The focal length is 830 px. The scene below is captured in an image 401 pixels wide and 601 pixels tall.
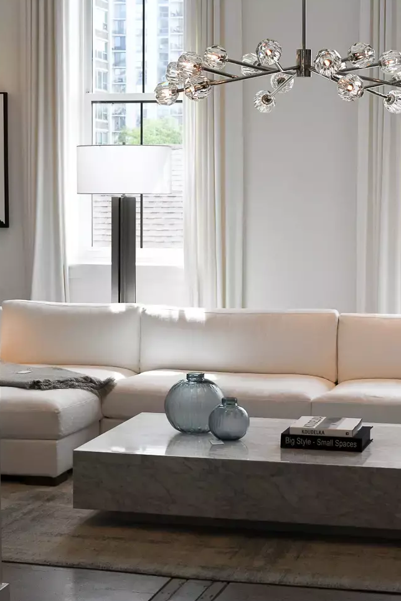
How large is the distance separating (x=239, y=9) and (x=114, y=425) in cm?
275

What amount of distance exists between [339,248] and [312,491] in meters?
2.63

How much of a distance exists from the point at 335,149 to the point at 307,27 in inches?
30.4

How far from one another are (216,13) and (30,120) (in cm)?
141

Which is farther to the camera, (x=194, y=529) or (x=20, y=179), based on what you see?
(x=20, y=179)

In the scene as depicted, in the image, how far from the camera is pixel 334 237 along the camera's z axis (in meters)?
5.23

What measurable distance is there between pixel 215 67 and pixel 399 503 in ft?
5.55

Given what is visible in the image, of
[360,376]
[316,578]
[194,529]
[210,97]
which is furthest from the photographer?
[210,97]

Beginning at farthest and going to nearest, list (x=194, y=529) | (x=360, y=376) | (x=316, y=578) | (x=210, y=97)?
(x=210, y=97) > (x=360, y=376) > (x=194, y=529) > (x=316, y=578)

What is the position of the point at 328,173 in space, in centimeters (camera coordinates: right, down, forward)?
(80, -79, 521)

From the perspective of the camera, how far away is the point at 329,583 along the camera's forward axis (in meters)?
2.47

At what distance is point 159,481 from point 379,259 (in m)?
2.58

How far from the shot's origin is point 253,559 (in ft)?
8.78

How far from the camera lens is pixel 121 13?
5602mm

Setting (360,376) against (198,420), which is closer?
(198,420)

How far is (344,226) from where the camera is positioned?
17.1 feet

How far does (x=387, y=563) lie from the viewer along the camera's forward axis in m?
2.63

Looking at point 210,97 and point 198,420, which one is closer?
point 198,420

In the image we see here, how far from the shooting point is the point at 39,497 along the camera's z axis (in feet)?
11.3

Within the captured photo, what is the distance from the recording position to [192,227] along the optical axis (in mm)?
5310

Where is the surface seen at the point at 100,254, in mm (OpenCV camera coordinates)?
(-683, -313, 5686)

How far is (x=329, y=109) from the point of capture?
5183 millimetres

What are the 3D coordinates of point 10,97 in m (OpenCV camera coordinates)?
(-1.28, -1.37, 5.59)
